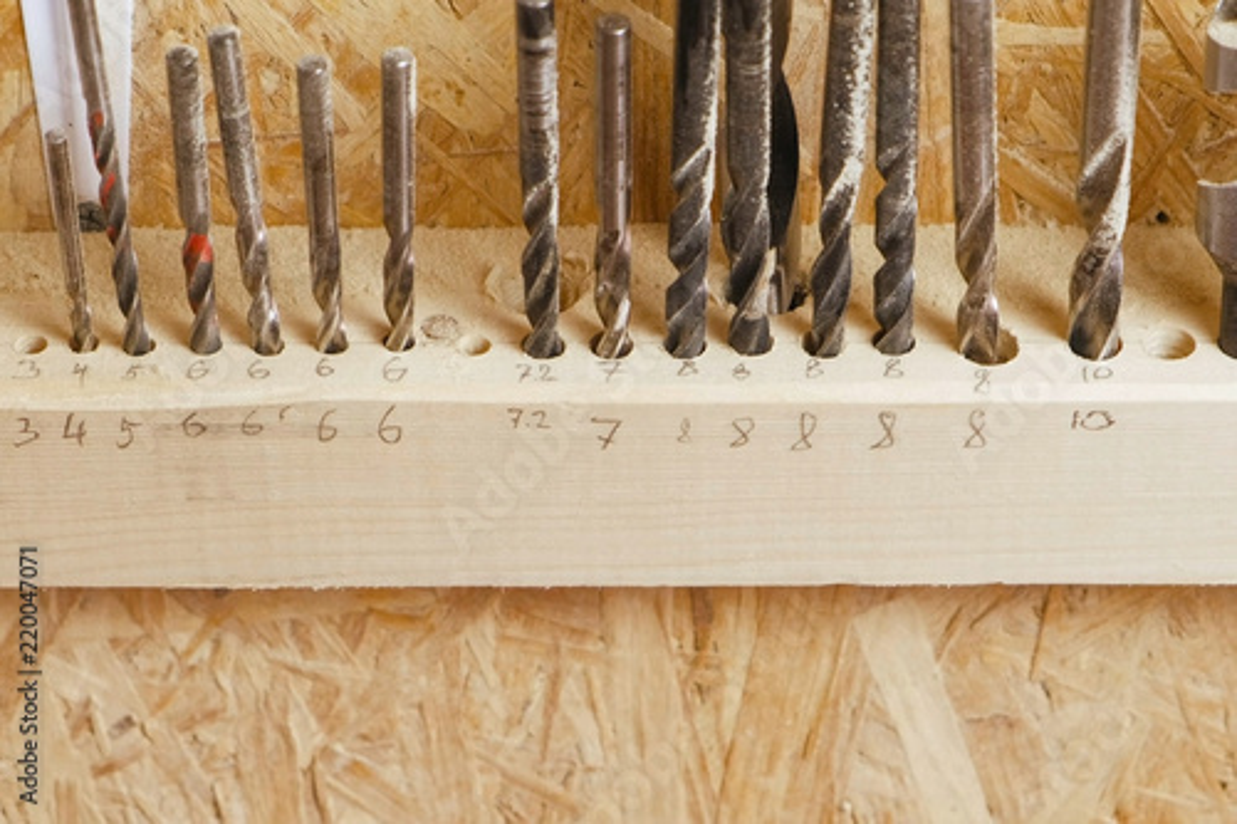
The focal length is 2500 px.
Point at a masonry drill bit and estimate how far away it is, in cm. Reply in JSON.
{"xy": [243, 186], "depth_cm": 51.5}
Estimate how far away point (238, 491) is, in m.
0.524
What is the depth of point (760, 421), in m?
0.514
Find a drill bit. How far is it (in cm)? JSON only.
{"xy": [614, 184], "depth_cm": 51.4}
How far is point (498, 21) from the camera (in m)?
0.545
